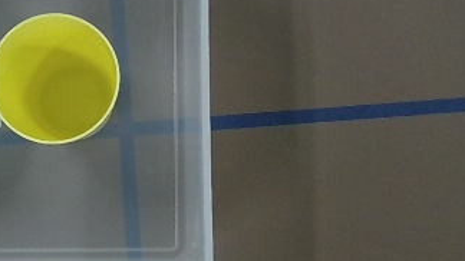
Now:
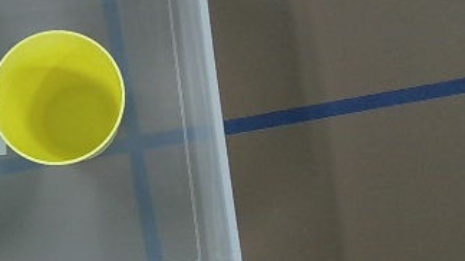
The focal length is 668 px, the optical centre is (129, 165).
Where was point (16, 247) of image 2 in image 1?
[2, 217]
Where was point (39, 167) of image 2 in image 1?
[30, 143]
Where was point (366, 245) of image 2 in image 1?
[337, 250]
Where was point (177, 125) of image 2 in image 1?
[168, 116]
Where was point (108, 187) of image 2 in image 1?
[96, 168]
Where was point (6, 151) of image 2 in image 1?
[0, 124]
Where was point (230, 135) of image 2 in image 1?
[218, 131]
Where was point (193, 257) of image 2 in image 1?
[169, 243]
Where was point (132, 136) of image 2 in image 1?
[124, 123]
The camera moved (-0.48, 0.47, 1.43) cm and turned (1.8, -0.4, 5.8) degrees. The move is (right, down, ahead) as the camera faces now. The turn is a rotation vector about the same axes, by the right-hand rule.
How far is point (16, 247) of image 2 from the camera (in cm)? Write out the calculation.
In image 1: (2, 217)
Lens distortion: small
With the camera's turn undone = (2, 217) rotated by (-1.8, 0.4, -5.8) degrees = (13, 250)
Disparity in x = 13 - 16 = -3 px, too small to triangulate
Depth ≈ 45.2 cm
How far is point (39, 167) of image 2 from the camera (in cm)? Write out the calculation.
In image 1: (30, 143)
Lens distortion: small
With the camera's turn undone = (30, 143) rotated by (-1.8, 0.4, -5.8) degrees = (34, 174)
Disparity in y = 174 - 167 = 7 px, too small to triangulate
Depth ≈ 45.6 cm
